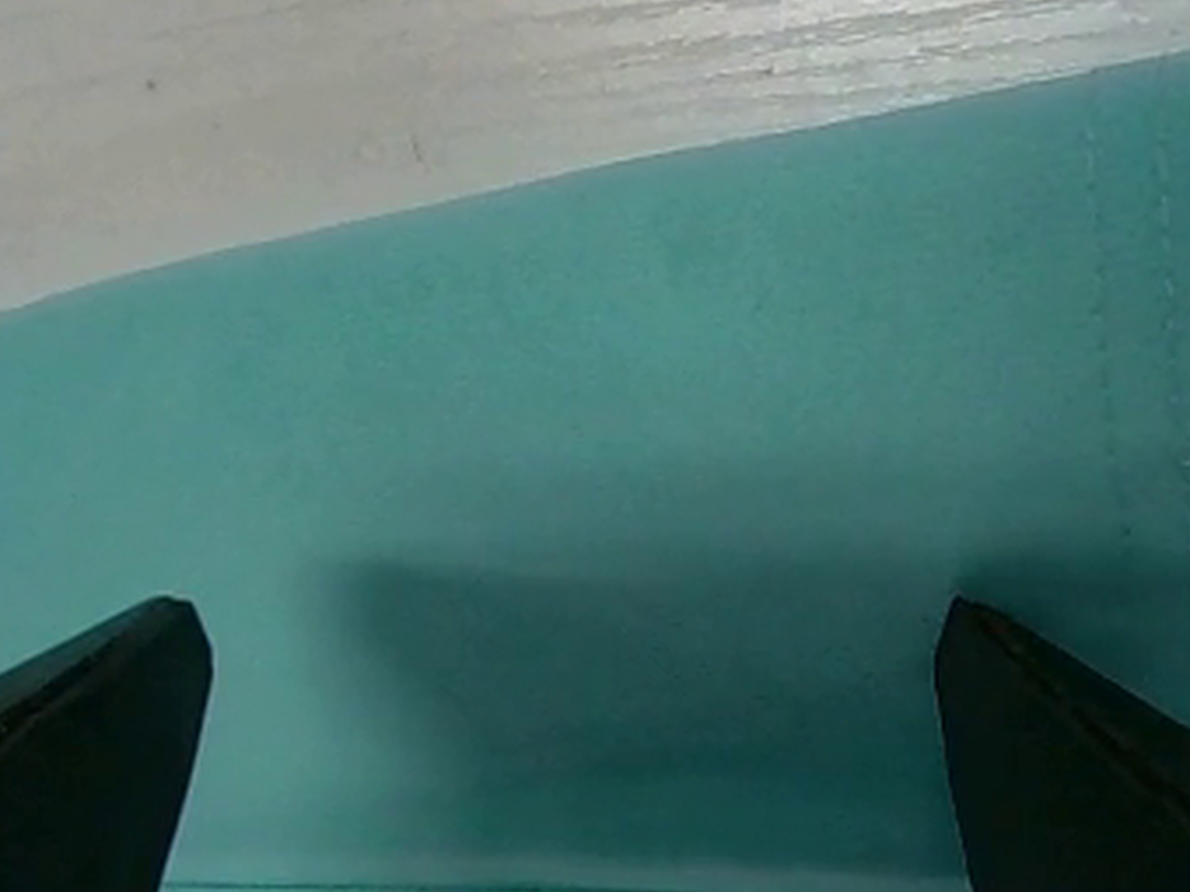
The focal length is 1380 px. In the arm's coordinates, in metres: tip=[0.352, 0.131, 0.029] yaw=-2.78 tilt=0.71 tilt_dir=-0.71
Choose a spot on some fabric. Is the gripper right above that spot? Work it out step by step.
Fabric: pixel (575, 501)
Where the gripper would land: (623, 594)
Gap right in the picture ~ -0.007 m
Gap up in the picture ~ 0.011 m
Picture right, in the arm's axes = (cos(yaw), sin(yaw)) = (cos(-2.78), sin(-2.78)) = (-0.935, -0.354)
Picture up, in the arm's axes = (-sin(yaw), cos(yaw)) = (0.354, -0.935)
Move = gap right * picture right + gap up * picture up = -0.007 * (-0.935, -0.354) + 0.011 * (0.354, -0.935) = (0.010, -0.008) m
Goal = tip + move = (0.352, 0.131) + (0.010, -0.008) = (0.362, 0.123) m
Length of the move = sqrt(0.010**2 + (-0.008)**2) = 0.013 m
Lined up (within 0.02 m)? 0.013 < 0.02, so yes
